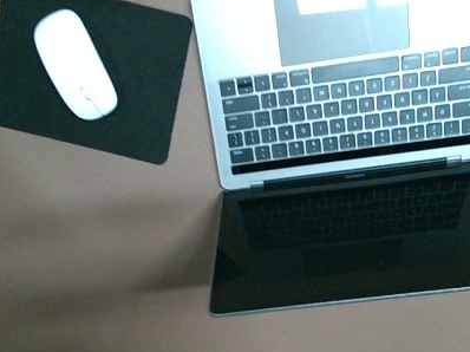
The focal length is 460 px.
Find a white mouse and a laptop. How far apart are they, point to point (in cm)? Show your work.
White mouse: pixel (72, 62), depth ≈ 47.8 cm
Laptop: pixel (347, 76), depth ≈ 48.5 cm
Gap in the image plane ≈ 29.1 cm
Depth gap = 48.5 − 47.8 = 0.7 cm
Distance = √(gap in the image plane² + depth gap²) = √(29.1² + 0.7²) = 29.1 cm
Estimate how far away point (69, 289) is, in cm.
57.9
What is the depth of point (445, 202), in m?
0.443
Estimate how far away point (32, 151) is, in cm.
53.0
